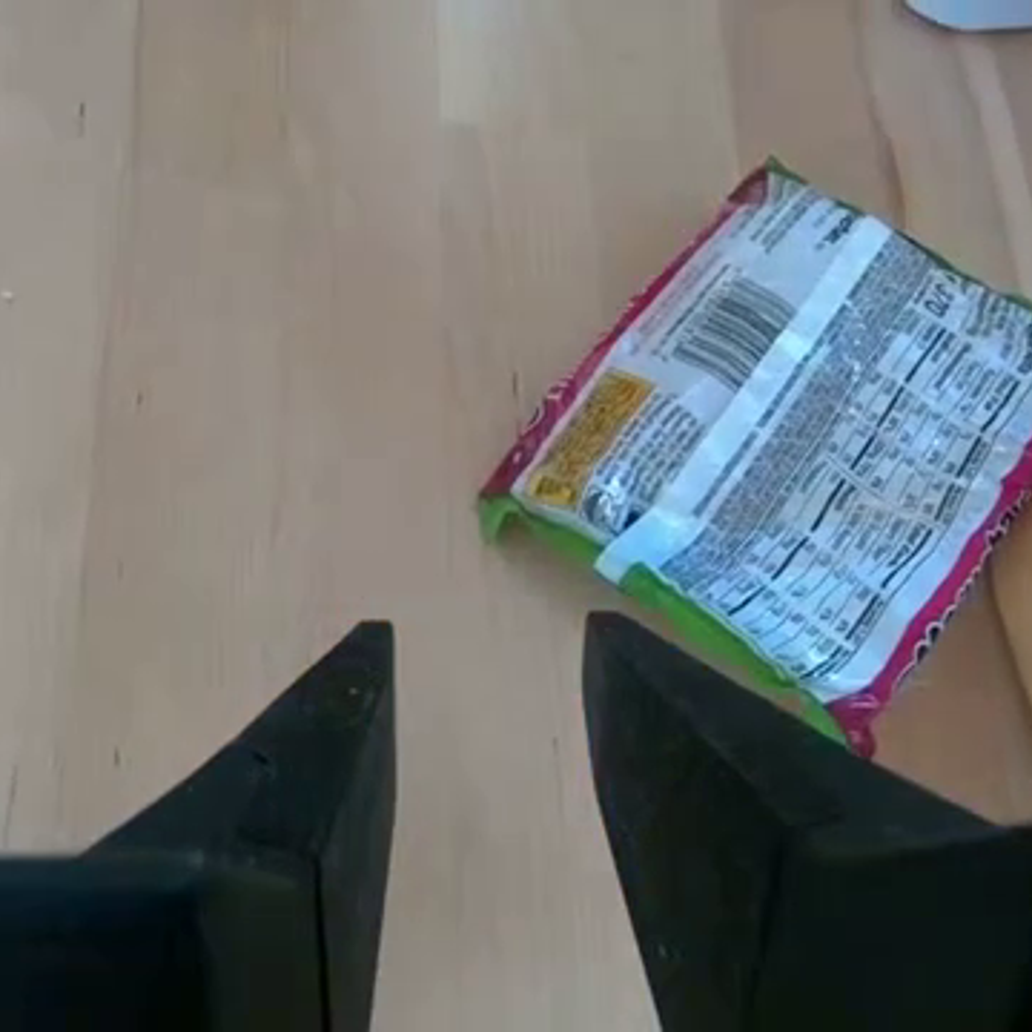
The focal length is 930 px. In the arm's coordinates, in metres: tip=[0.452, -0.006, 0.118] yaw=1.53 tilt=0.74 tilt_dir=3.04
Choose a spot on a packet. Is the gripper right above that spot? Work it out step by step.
Packet: at (784, 457)
Where the gripper would land: (401, 780)
Error right in the image ≈ 0.087 m
Error up in the image ≈ 0.071 m
Image right, in the arm's axes = (cos(yaw), sin(yaw)) = (cos(1.53), sin(1.53)) = (0.041, 0.999)
Image up, in the arm's axes = (-sin(yaw), cos(yaw)) = (-0.999, 0.041)
Move = error right × image right + error up × image up = 0.087 × (0.041, 0.999) + 0.071 × (-0.999, 0.041) = (-0.067, 0.090) m
New position = tip + move = (0.452, -0.006) + (-0.067, 0.090) = (0.385, 0.084) m
Distance to move = √((-0.067)² + 0.090²) = 0.112 m
Lined up (within 0.02 m)? 0.112 ≥ 0.02, so no
